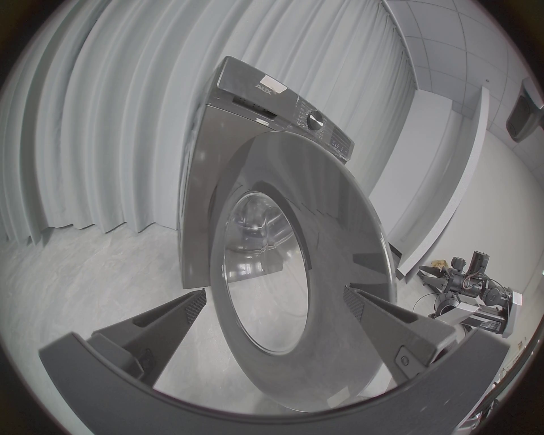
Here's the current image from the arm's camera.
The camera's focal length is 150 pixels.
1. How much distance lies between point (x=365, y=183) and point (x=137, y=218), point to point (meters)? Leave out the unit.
2.57
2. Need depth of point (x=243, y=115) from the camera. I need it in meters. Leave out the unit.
0.30
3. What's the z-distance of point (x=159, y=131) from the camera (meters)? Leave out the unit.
0.55
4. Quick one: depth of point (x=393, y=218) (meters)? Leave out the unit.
2.03
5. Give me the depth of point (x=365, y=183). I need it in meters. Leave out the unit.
1.94
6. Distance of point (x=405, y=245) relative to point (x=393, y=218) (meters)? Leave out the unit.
0.57
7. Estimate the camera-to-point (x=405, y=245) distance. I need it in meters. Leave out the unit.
1.97
